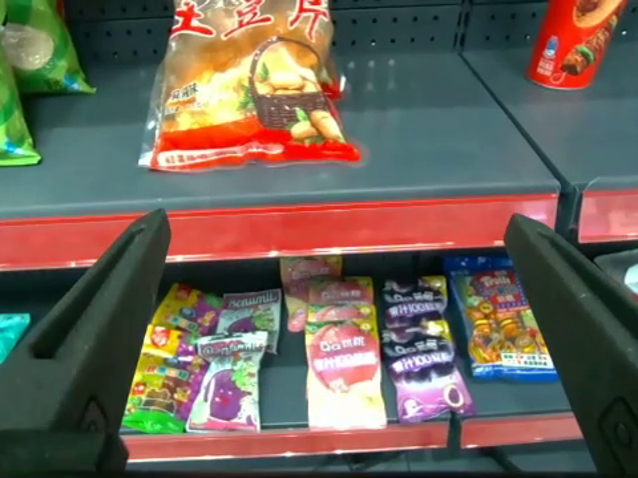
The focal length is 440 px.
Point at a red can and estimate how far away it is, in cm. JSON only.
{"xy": [581, 20], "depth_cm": 40.8}
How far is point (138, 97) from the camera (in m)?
0.467
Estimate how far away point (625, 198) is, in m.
0.324
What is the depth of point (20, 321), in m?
0.735
